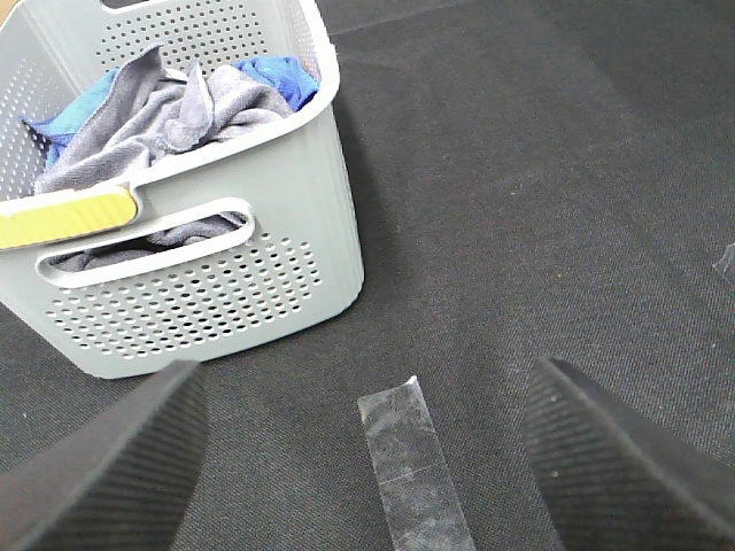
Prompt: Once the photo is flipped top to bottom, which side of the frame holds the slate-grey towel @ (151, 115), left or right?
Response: left

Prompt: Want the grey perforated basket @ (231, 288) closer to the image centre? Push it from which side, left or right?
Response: left

